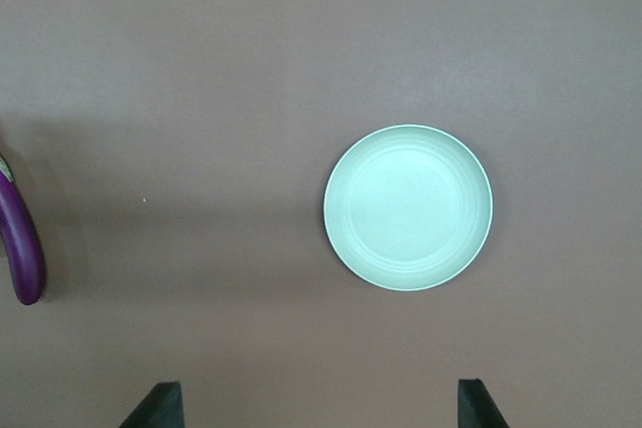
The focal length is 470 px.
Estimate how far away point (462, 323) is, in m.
0.667
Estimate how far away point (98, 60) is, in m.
0.630
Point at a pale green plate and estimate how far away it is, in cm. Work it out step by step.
Position in the image: (408, 206)
Endpoints: (324, 207), (492, 207)
Apparent span = 492 − 324 = 168 px
Physical span ≈ 22.4 cm
Distance from the camera = focal length × physical span ÷ apparent span = 470 × 22.4 ÷ 168 = 62.7 cm
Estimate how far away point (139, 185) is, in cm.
65.6
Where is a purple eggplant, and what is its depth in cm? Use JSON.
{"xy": [11, 236], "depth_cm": 63.2}
